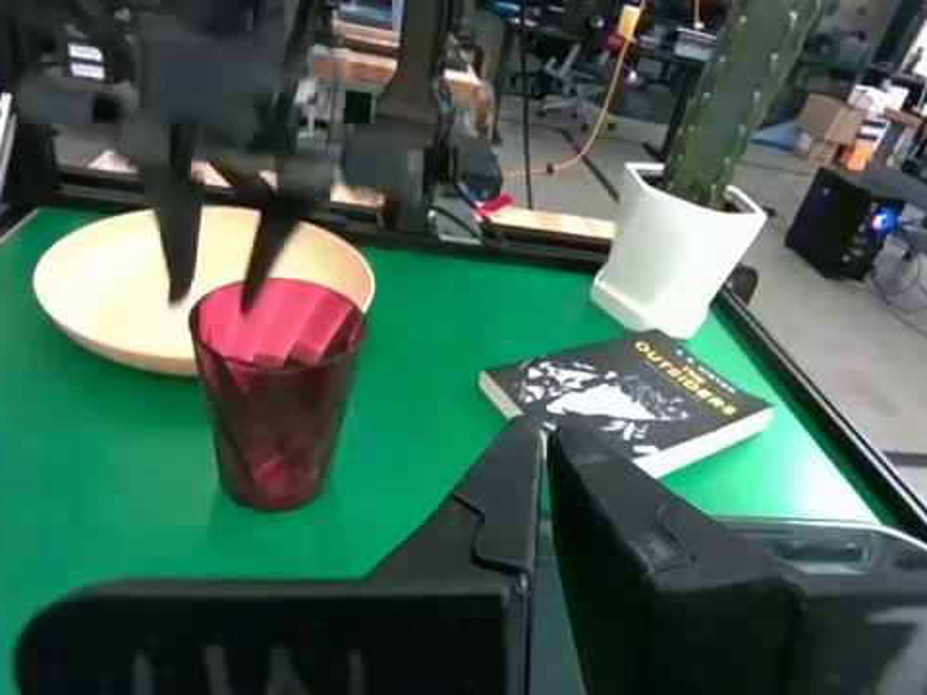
By my estimate, the plate is 19 inches from the camera.
Straight-line distance, the dark red cup at (x=275, y=379) to the plate at (x=99, y=278): 11 inches.
The z-distance from the camera to the dark red cup is 12 inches.
The dark red cup measures 3 inches across.
Physically, the dark red cup is about 5 inches in length.
